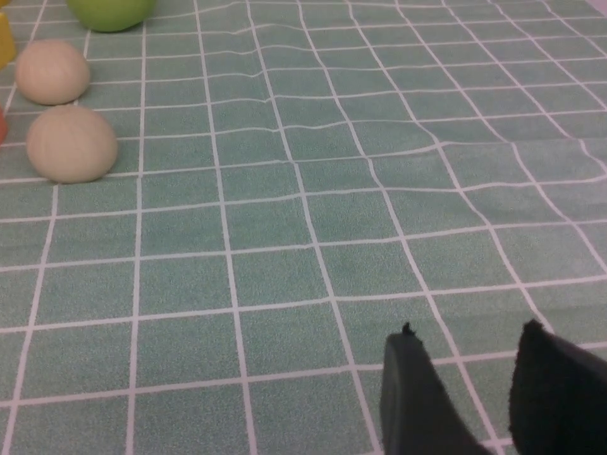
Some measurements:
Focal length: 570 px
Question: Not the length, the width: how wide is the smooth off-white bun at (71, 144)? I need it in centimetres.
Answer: I'd put it at 5.2cm.

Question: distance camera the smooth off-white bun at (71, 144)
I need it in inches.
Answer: It's roughly 13.1in from the lens.

